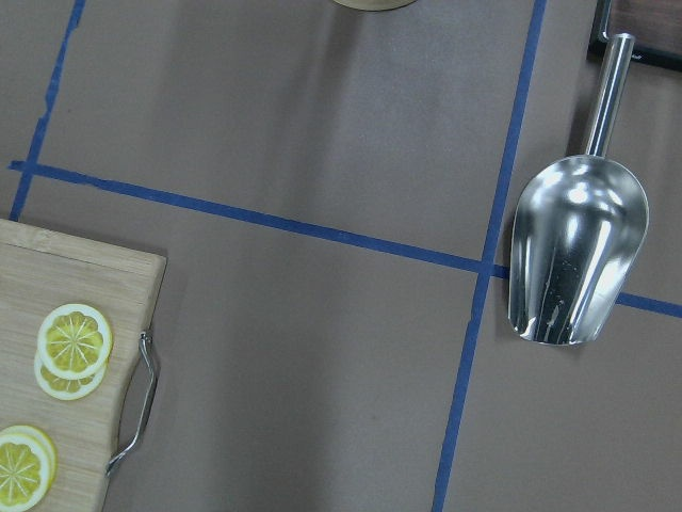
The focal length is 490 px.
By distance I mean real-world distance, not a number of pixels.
Prompt: Checking: how far is the spot at 415,397 from the spot at 509,241? Roughly is fine.
Response: The segment joining the spot at 415,397 and the spot at 509,241 has a length of 15 centimeters.

Prompt: I'd like to know the distance between the spot at 662,332 and the spot at 476,411. Roughly is fine.
Response: The spot at 662,332 and the spot at 476,411 are 16 centimeters apart.

Prompt: Estimate how far from the lens the spot at 476,411 is. Roughly is fine.
Response: The scene depth at the spot at 476,411 is 39 centimeters.

Prompt: Work out how far the spot at 74,132 is from the camera's viewpoint. Roughly is fine.
Response: The estimated depth of the spot at 74,132 from the camera is 43 centimeters.

Prompt: Tell me the distance from the viewpoint to the spot at 523,362. Roughly is fine.
Response: The distance from the camera to the spot at 523,362 is 40 centimeters.

Prompt: What's the distance to the spot at 415,397 from the camera position? Roughly is fine.
Response: From where the picture was taken, the spot at 415,397 is about 40 centimeters away.

